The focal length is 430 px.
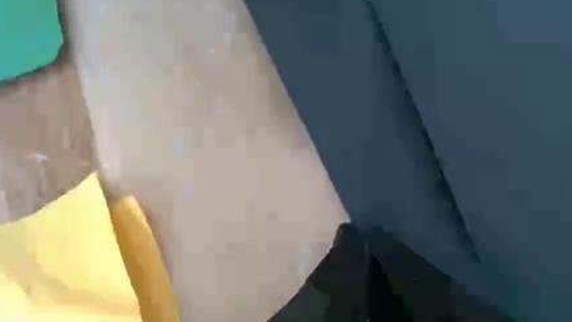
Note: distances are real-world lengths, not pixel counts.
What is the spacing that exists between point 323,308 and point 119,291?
77 mm

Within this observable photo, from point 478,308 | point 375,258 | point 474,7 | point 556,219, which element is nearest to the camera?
point 478,308

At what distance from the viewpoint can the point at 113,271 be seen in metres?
0.122

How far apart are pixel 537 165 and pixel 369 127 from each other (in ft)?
0.155

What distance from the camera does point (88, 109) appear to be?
13.8cm

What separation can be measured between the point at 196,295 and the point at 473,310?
76 millimetres

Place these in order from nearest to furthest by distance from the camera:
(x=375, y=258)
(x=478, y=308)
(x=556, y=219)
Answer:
(x=478, y=308), (x=375, y=258), (x=556, y=219)

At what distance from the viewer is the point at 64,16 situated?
0.497 feet

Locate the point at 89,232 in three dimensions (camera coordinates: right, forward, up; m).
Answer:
(-0.055, 0.126, -0.020)

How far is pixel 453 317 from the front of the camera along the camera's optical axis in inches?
2.33

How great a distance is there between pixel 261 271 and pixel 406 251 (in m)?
0.043

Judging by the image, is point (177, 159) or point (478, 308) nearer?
point (478, 308)

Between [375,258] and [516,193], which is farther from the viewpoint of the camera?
[516,193]

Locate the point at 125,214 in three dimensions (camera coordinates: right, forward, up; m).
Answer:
(-0.045, 0.126, -0.015)

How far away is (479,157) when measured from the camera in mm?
113

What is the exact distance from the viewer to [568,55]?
0.115 meters

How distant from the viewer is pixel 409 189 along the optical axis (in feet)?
0.376

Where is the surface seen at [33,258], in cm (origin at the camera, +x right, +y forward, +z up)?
(-7.2, 12.8, -2.8)

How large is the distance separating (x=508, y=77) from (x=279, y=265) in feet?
0.275

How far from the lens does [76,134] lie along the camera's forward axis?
0.449 ft

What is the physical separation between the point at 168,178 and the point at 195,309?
0.038 meters

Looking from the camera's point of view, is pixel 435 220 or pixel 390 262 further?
pixel 435 220

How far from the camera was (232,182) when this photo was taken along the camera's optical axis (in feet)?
0.400
